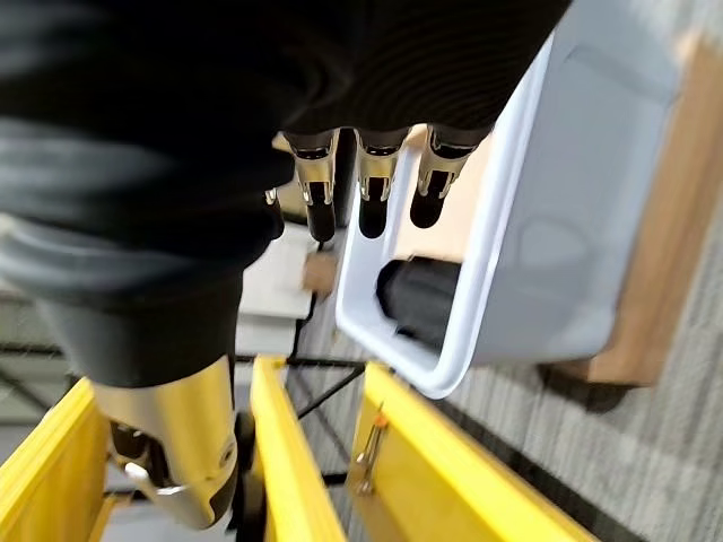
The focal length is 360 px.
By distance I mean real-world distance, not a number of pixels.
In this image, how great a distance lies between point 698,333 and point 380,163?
1.888 ft

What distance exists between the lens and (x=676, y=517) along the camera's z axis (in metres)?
0.466

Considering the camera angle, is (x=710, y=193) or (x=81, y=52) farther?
(x=710, y=193)

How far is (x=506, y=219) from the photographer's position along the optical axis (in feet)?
1.058

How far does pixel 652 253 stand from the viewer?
1.488 ft

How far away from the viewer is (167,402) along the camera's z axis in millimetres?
70

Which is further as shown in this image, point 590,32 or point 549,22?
point 590,32

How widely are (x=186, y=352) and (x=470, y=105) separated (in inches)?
3.24

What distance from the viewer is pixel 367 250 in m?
0.614

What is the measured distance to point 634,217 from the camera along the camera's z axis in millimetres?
423

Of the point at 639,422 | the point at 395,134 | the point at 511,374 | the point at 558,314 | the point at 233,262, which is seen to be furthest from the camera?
the point at 511,374

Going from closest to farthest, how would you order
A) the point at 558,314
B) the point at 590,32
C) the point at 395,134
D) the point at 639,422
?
the point at 395,134 → the point at 590,32 → the point at 558,314 → the point at 639,422

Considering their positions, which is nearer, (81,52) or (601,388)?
(81,52)

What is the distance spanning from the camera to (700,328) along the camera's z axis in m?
0.469

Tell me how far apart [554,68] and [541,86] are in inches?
1.19

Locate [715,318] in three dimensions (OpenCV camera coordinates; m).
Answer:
(0.482, 0.038, 0.457)

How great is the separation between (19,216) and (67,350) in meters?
0.025

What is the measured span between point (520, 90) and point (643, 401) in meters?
0.495

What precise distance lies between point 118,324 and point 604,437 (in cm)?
70.8

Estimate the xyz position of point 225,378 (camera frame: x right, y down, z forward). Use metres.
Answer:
(-0.026, 0.020, 0.078)

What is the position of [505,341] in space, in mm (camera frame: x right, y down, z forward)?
(171, 56, 380)

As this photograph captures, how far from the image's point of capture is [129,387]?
2.60 inches

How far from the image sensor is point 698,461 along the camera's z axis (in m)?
0.454
